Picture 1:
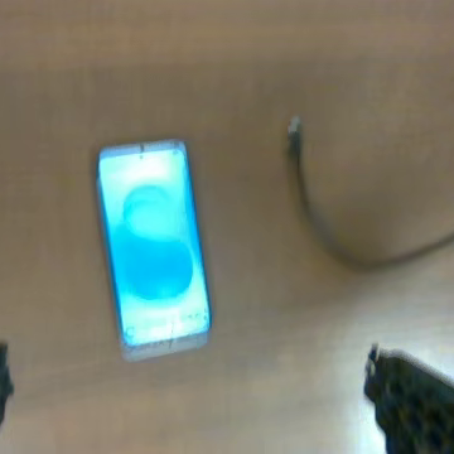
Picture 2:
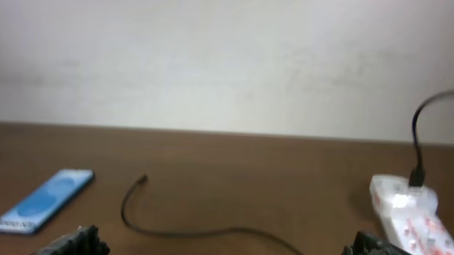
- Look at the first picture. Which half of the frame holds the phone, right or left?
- left
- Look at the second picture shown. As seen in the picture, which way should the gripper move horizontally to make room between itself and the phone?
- right
